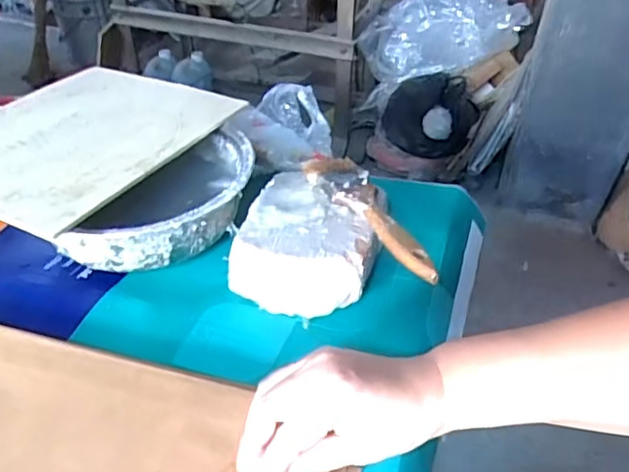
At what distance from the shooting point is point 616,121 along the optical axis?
4.473 ft

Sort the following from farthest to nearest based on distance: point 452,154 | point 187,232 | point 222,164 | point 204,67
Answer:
point 204,67 > point 452,154 > point 222,164 > point 187,232

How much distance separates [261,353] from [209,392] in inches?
2.60

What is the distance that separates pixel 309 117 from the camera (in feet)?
2.355

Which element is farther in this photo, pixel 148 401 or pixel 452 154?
pixel 452 154

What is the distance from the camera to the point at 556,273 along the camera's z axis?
1464 mm

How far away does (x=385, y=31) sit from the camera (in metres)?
1.969

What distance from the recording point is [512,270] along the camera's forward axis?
1473 mm

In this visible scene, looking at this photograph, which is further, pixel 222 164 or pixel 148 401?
pixel 222 164

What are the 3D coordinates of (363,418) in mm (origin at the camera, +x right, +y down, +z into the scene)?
(29, 107, 330)

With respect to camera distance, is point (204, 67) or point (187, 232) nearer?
point (187, 232)

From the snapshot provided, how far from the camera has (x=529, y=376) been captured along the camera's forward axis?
34.0cm

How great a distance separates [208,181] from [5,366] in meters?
0.246

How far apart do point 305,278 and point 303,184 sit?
0.115m

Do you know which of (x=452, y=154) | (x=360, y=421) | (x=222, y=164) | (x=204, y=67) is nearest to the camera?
(x=360, y=421)

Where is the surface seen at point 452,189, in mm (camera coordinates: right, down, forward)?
(155, -52, 628)

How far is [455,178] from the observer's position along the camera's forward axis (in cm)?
179.5

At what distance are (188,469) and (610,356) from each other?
0.874ft

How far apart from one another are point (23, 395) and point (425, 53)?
1753mm

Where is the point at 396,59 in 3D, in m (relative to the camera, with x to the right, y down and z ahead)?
(0.280, -0.603, 1.917)

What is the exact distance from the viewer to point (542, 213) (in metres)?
1.581

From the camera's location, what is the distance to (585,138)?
1.429 meters

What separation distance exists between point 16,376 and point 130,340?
85mm
